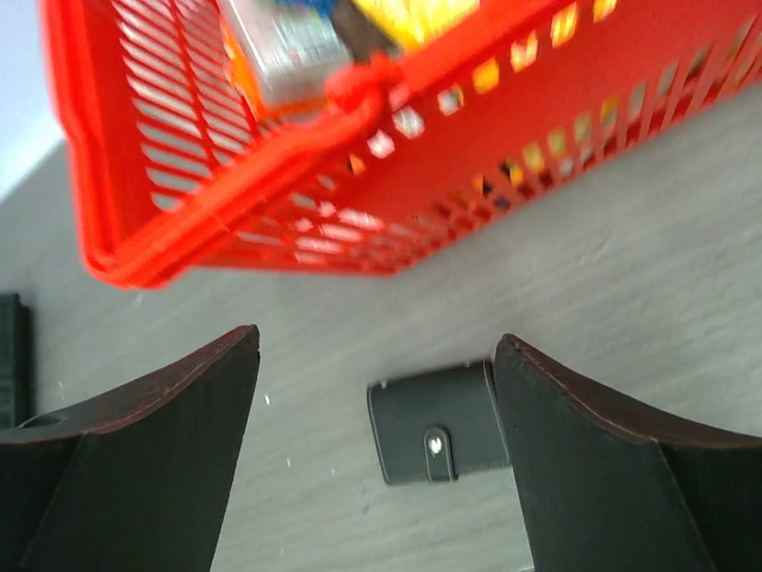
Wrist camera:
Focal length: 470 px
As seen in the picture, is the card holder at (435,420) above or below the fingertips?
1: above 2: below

2

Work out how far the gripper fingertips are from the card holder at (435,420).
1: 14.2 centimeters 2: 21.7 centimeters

2

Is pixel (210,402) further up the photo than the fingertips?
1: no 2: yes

1

